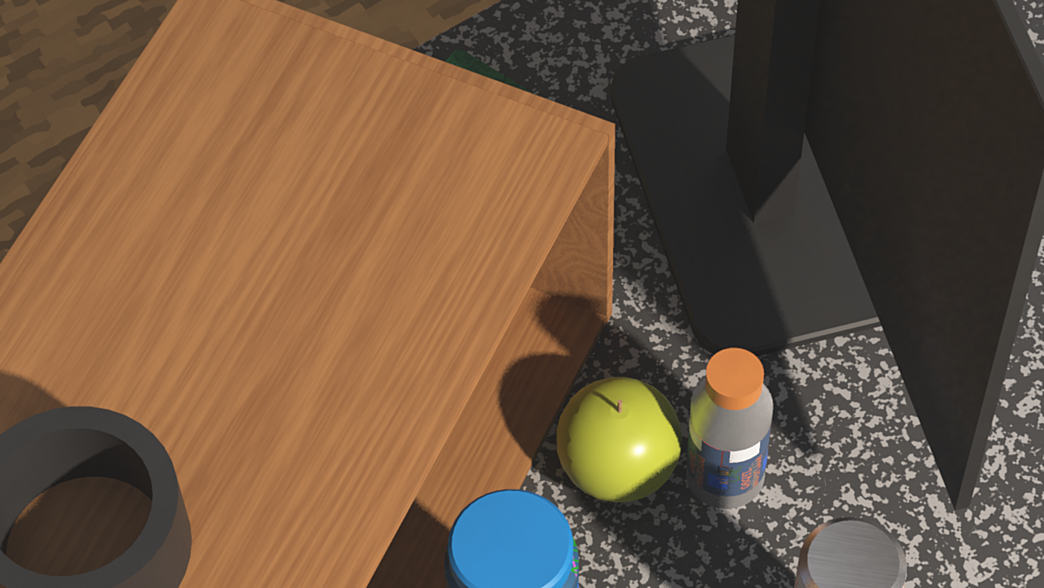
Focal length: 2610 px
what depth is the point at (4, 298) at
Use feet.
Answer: 4.3 feet
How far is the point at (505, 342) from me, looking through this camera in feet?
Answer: 4.9 feet
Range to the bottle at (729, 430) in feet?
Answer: 4.5 feet
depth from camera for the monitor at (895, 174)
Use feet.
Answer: 4.3 feet
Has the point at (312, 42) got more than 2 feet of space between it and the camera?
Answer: Yep
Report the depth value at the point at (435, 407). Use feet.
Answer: 4.2 feet
